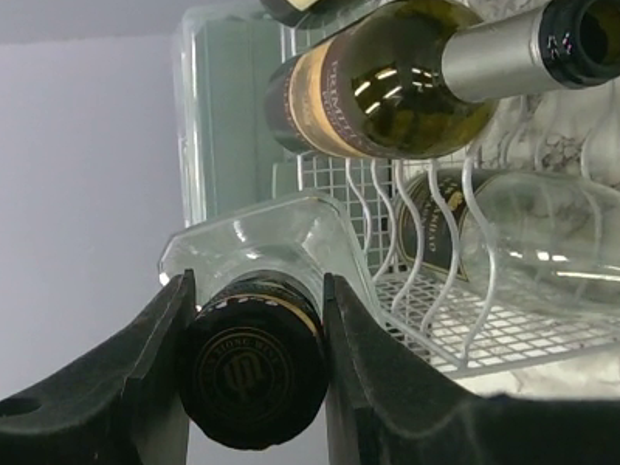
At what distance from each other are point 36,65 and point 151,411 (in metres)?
0.865

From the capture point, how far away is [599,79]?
17.5 centimetres

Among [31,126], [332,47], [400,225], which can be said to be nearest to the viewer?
[332,47]

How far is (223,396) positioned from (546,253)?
289 millimetres

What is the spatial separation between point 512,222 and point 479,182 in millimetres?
33

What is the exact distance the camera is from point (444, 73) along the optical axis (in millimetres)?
229

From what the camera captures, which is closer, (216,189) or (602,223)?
(602,223)

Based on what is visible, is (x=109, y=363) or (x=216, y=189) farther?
(x=216, y=189)

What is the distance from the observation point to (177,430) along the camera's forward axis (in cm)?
11.4

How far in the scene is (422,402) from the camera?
76mm

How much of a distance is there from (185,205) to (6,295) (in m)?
0.289

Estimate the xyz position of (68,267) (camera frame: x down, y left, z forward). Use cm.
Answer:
(4.8, 33.1, 82.4)

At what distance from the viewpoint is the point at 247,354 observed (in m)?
0.109

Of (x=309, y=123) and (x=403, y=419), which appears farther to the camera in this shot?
(x=309, y=123)

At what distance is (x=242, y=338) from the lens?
109mm

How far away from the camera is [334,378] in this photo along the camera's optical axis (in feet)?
0.355

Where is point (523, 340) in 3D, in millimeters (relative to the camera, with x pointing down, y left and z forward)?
(75, -149, 433)

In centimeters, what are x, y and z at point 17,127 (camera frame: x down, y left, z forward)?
(-14.5, 40.5, 82.0)

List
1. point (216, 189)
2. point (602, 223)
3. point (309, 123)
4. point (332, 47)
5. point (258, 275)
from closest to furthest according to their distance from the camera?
point (258, 275), point (332, 47), point (309, 123), point (602, 223), point (216, 189)

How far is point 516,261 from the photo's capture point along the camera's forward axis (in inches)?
13.62

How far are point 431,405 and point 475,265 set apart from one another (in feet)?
0.957

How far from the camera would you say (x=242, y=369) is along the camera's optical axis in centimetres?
10.9
